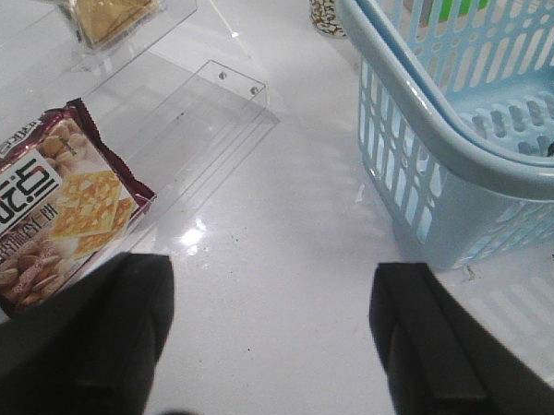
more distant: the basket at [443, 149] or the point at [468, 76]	The point at [468, 76]
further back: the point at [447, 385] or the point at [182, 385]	The point at [182, 385]
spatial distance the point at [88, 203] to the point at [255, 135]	19.1 cm
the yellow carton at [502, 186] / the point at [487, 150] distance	Can't see any yellow carton
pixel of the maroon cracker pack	[46, 206]
